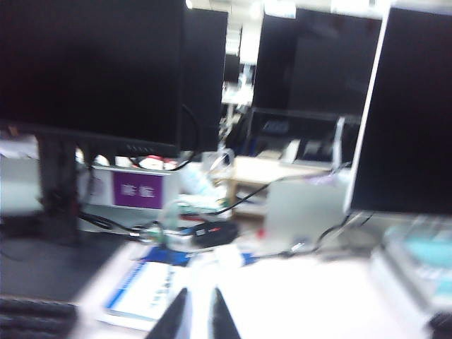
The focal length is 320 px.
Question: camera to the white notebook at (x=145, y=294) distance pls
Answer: 20.5 inches

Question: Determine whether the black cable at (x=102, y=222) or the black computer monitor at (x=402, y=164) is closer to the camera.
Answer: the black computer monitor

